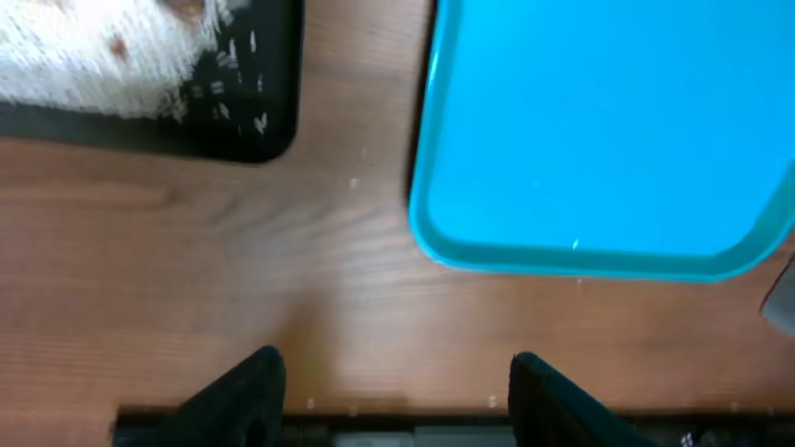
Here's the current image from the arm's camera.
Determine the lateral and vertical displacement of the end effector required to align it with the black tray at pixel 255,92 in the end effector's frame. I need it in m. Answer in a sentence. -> The alignment correction needed for the black tray at pixel 255,92 in the gripper's own frame is 0.08 m to the left and 0.04 m up.
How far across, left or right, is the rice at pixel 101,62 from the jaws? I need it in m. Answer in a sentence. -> The side-to-side move that centers the gripper on the rice at pixel 101,62 is 0.16 m to the left.
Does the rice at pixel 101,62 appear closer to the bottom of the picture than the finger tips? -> No.
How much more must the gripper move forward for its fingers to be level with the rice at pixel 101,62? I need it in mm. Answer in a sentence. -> The forward distance from the fingertips along the approach axis to the rice at pixel 101,62 is 161 mm.
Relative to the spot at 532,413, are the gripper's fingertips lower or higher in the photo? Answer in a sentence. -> In the photo, the gripper's fingertips appear higher than the spot at 532,413.
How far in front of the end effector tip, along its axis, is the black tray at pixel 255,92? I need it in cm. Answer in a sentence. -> Along the tool axis, the black tray at pixel 255,92 sits beyond the tool tip by 17 cm.
